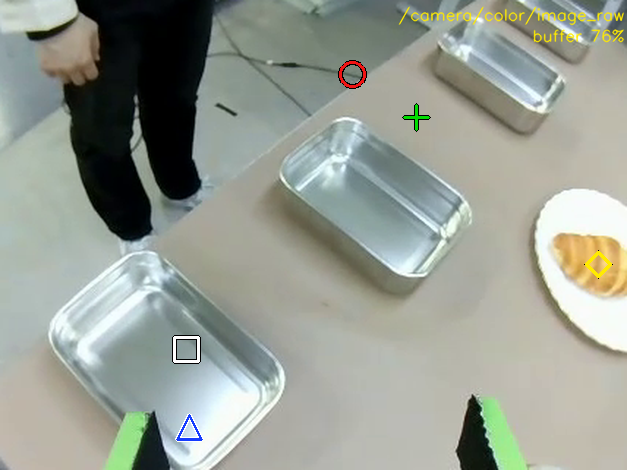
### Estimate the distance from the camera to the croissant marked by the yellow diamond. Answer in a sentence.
I'd say 22.1 inches.

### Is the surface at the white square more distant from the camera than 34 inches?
no

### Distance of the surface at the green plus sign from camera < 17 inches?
no

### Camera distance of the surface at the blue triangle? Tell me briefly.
17.1 inches, roughly.

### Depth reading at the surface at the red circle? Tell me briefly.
Depth: 81.5 inches.

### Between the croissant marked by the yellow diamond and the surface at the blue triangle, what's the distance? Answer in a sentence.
I'd say 19.0 inches.

